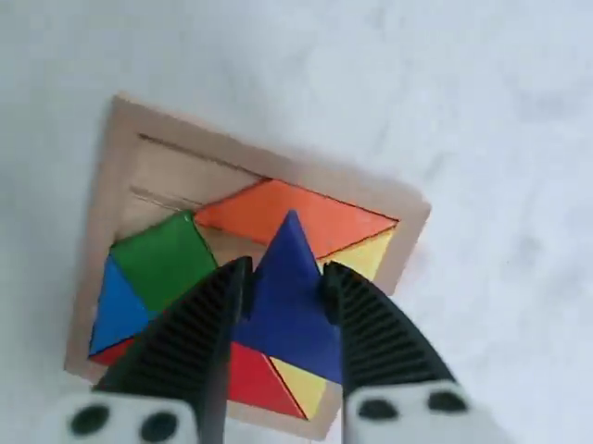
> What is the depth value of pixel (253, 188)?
5.9 inches
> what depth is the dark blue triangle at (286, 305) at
5.2 inches
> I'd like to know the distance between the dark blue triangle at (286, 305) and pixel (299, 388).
2.4 inches
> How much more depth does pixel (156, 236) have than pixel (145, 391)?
3.0 inches
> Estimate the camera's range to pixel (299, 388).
6.9 inches
